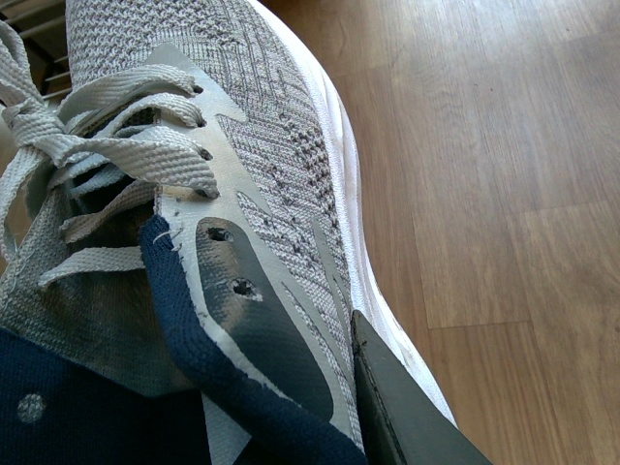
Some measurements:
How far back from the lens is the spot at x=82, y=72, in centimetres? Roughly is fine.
13 centimetres
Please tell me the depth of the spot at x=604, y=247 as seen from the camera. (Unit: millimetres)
458 millimetres
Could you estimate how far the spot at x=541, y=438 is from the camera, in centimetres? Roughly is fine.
41 centimetres
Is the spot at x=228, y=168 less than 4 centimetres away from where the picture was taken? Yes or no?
No
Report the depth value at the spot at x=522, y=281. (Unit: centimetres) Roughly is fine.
47 centimetres
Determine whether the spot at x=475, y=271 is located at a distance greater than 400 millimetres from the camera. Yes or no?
Yes
